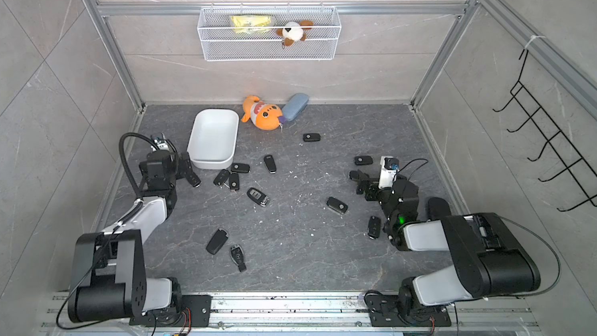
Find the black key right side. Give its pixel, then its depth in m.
(362, 160), 1.045 m
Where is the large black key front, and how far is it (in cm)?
(218, 240), 86.7 cm
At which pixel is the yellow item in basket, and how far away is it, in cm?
(240, 24), 85.9 cm
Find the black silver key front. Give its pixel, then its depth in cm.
(237, 254), 83.5 cm
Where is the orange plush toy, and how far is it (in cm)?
(263, 116), 107.4 cm
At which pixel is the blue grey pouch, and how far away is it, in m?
(296, 104), 1.195 m
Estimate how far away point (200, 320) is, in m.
0.735
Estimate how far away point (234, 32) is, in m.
0.910
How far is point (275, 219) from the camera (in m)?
0.910
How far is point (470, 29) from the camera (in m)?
0.973
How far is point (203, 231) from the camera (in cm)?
88.9
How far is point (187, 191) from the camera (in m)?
0.974
